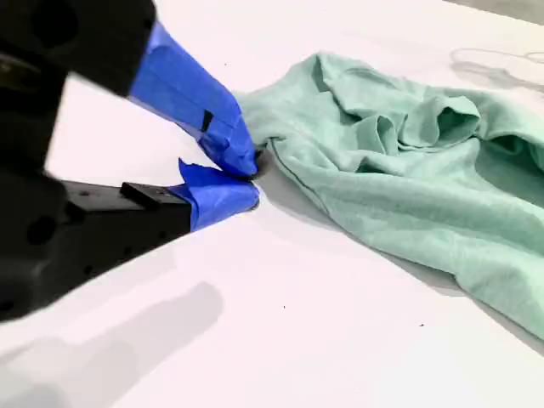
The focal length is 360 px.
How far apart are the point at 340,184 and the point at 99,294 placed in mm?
118

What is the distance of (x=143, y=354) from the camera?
0.133 meters

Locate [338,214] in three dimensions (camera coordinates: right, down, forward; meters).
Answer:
(0.024, 0.010, 0.186)

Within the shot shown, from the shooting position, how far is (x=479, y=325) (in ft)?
0.506

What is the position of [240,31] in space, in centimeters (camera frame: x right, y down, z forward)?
(-5.2, -18.4, 37.7)

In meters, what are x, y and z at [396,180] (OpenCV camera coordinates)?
(0.051, -0.008, 0.176)

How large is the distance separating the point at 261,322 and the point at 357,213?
0.244 feet

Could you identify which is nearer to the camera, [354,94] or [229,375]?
[229,375]

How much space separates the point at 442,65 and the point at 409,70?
39 mm

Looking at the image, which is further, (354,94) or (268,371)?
(354,94)

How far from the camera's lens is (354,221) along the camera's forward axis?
0.183 m

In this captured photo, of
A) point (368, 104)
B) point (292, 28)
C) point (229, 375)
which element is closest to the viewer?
point (229, 375)

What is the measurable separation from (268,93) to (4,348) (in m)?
0.203

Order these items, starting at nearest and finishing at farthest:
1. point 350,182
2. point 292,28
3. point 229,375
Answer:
1. point 229,375
2. point 350,182
3. point 292,28

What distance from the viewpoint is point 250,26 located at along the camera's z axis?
38.9cm

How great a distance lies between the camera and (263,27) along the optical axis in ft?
1.282

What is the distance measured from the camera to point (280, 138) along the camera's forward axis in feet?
0.648

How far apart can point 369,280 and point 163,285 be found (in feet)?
0.292

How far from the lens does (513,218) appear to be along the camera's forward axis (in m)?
0.168

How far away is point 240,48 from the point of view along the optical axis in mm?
343

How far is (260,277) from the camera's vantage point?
0.161 metres

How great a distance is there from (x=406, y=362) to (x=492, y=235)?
0.256 feet

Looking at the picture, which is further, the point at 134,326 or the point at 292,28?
the point at 292,28
